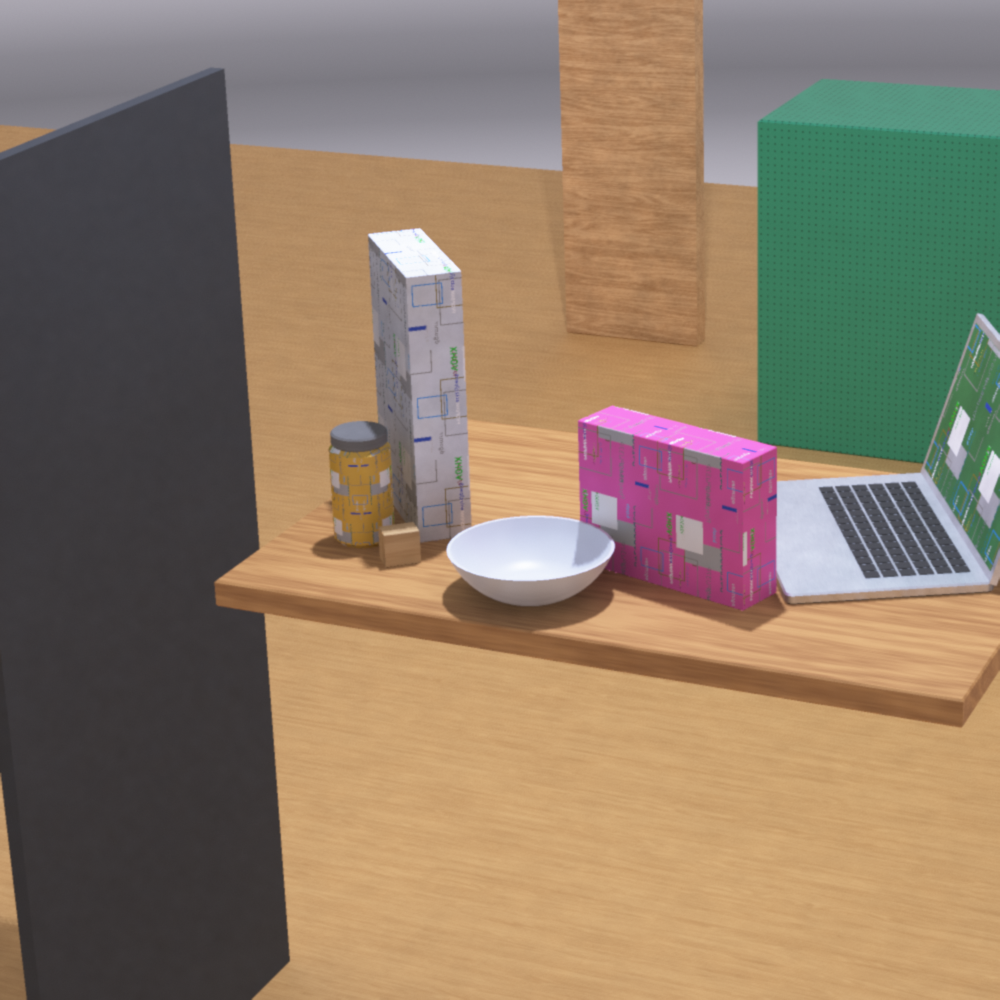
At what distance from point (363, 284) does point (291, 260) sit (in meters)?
0.319

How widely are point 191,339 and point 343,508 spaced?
1.617 ft

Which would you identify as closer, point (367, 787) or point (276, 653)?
point (367, 787)

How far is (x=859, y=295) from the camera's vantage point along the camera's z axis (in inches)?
212.10

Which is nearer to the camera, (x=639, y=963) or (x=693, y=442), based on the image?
(x=693, y=442)

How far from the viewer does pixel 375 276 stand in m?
2.939

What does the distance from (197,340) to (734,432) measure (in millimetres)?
2554

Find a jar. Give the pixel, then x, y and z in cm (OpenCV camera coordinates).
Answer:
[360, 482], at (-15.2, -1.9, 285.7)

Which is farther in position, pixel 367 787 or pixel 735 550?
pixel 367 787

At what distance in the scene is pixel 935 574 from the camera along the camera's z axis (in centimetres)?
274.0

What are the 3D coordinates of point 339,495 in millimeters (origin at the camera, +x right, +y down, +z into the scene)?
(-175, -5, 2872)

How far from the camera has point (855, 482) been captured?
2.992 meters

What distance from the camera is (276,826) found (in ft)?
11.928

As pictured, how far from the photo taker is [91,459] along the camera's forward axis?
3095mm

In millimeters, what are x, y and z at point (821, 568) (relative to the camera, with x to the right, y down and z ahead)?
(338, 72, 2765)

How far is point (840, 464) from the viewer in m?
5.475

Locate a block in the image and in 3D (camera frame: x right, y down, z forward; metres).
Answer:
(399, 544), at (-0.108, 0.048, 2.833)

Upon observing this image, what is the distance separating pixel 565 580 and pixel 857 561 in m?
0.326

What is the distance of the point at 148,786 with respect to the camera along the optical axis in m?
3.309
